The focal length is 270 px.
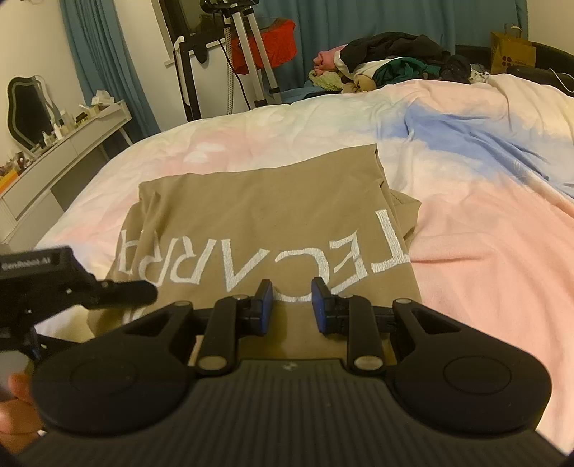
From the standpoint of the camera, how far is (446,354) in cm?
5.3

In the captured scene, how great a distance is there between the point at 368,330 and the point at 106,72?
2.03 meters

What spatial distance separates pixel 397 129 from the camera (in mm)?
357

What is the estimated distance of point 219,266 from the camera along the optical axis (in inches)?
7.07

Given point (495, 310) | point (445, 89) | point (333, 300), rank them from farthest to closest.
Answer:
point (445, 89)
point (495, 310)
point (333, 300)

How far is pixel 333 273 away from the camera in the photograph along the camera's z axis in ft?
0.51

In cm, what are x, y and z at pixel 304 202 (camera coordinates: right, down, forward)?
(0.9, -1.8, 21.0)

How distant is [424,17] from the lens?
93.7 cm

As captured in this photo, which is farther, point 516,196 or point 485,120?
point 485,120

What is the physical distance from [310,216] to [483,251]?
0.469 feet

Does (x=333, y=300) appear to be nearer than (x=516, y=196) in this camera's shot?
Yes

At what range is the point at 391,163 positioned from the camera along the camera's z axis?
0.30 metres

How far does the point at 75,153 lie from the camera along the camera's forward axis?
39.67 inches

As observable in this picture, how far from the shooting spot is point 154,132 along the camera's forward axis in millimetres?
1628

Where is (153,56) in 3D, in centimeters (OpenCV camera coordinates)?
(-91.1, -110.7, 131.7)

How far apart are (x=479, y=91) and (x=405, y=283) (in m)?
0.52

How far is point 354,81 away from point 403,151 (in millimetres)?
837

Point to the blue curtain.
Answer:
(358, 22)

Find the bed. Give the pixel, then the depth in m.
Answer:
[484,234], 0.183 m

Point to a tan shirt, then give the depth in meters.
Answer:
(259, 208), 0.216 meters
